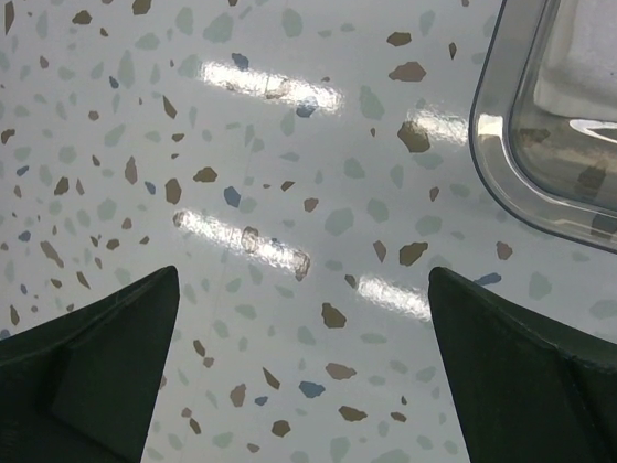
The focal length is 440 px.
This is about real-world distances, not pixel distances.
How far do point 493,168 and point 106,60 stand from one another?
0.288m

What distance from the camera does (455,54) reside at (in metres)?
0.245

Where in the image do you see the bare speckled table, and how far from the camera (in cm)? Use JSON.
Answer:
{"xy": [221, 175], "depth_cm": 30.6}

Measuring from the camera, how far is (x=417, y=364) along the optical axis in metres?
0.278

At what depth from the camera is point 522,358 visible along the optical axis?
0.282 ft

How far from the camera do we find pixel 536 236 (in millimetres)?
244

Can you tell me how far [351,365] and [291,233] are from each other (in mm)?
98

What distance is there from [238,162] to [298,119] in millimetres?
52

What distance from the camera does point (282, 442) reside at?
319 millimetres

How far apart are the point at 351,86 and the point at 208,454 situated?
29.8cm

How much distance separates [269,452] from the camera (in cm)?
32.4

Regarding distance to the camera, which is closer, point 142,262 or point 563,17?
point 563,17

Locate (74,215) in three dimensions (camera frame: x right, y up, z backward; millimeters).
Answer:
(-194, 13, -356)

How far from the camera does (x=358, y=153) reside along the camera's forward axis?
0.891ft

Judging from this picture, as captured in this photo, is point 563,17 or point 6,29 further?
point 6,29

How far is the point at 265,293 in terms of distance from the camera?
30.7cm

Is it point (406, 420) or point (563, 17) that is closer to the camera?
point (563, 17)

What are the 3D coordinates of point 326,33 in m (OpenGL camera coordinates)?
(0.011, 0.124, -0.268)
